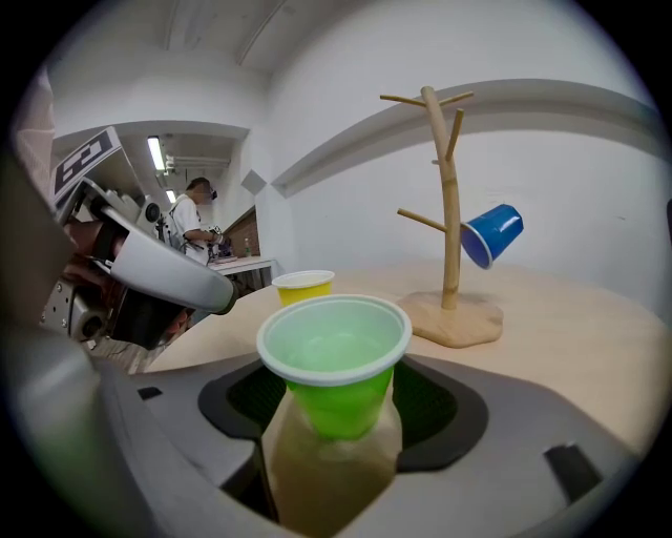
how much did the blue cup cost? I can't tell the blue cup's price from a photo.
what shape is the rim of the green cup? The green cup's rim is round.
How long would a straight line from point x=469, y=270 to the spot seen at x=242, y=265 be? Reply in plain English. Approximately 1389 millimeters.
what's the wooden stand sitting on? a light wood tabletop
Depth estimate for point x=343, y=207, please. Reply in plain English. Its depth is about 1020 millimeters.
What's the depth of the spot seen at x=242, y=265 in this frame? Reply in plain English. Approximately 1147 millimeters.
